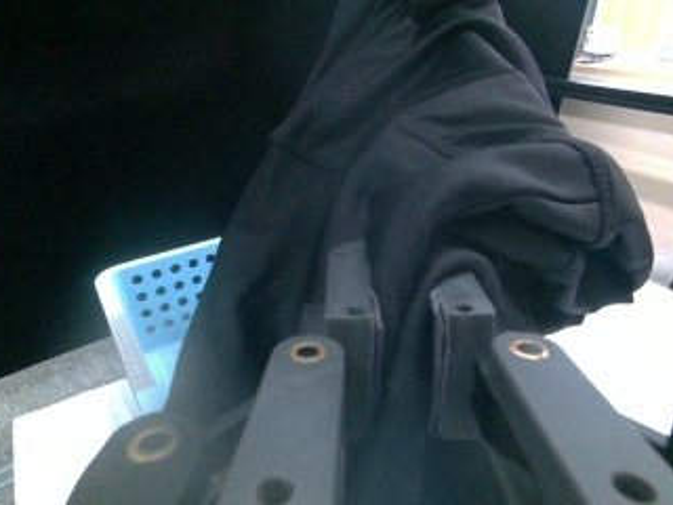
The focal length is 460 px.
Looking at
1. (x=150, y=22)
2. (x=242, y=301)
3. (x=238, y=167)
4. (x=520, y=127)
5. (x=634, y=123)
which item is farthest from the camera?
(x=634, y=123)

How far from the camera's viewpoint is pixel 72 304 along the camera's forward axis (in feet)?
3.47

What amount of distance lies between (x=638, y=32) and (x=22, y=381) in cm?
222.7

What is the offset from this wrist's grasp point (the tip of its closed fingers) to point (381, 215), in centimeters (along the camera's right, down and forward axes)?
(0.2, -1.8, 3.1)

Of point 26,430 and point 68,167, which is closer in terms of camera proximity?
point 26,430

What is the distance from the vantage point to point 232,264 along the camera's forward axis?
0.18 m

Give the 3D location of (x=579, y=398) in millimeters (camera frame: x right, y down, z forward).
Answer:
(33, 20, 60)

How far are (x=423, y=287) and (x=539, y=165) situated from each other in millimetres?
51

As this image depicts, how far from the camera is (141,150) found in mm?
964

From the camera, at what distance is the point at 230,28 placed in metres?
0.94

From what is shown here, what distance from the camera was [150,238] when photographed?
1057 mm

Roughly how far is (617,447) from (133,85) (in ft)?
3.34

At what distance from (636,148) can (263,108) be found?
109.2 centimetres

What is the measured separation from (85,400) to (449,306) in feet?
1.15

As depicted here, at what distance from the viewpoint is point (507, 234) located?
12.0 centimetres

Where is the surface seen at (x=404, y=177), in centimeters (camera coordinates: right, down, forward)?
(2.2, -2.4, 14.4)

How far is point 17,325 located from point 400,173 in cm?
115.4

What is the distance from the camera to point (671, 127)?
4.071ft

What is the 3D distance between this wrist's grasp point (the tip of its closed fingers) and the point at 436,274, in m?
0.01

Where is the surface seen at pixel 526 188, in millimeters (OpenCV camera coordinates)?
(48, -16, 113)

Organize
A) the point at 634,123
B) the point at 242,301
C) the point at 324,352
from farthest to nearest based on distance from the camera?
the point at 634,123 → the point at 242,301 → the point at 324,352

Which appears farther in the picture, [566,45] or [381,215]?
[566,45]

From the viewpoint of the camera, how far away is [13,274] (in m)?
0.97

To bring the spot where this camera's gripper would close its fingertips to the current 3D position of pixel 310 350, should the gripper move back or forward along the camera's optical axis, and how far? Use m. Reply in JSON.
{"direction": "back", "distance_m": 0.035}

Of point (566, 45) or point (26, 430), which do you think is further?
point (566, 45)

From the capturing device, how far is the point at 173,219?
3.476 ft

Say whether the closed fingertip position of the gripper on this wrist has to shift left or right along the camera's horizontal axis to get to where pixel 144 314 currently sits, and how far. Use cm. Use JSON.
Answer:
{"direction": "left", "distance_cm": 16.9}
